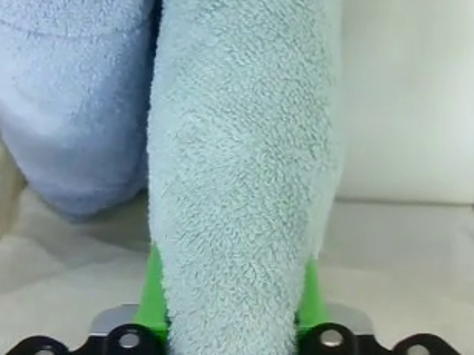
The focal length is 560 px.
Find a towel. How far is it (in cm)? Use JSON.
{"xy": [244, 150], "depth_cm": 12.3}
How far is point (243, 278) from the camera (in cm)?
10.9
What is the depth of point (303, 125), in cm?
13.0
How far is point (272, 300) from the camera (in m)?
0.107
